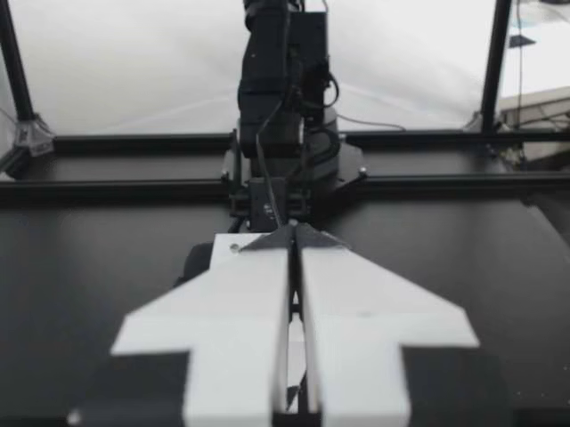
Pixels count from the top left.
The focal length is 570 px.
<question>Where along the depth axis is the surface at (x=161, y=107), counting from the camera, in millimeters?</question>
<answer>Estimated at 1004 mm.</answer>
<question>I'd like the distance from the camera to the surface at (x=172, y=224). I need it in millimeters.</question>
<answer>707 mm.</answer>
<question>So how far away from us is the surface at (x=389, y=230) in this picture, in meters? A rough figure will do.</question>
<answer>That's 0.68 m.</answer>
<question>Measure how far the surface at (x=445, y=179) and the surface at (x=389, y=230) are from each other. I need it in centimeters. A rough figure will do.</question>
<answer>I get 14 cm.</answer>
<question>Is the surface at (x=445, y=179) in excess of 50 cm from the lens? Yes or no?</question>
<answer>yes</answer>
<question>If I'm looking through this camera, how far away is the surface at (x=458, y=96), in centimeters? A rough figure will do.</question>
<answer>It's 95 cm away.</answer>
